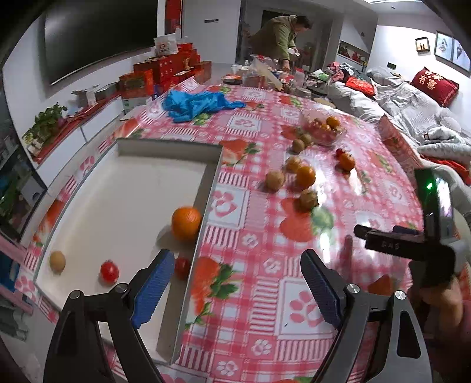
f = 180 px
Which direction, right or left, in the image should the orange at pixel <185, 218> be carried to place it onto the cherry tomato at pixel <108, 270>?

left

If a robot correctly reported which side of the cherry tomato at pixel <108, 270> the orange at pixel <185, 218> is on, what did it report, left or right?

right

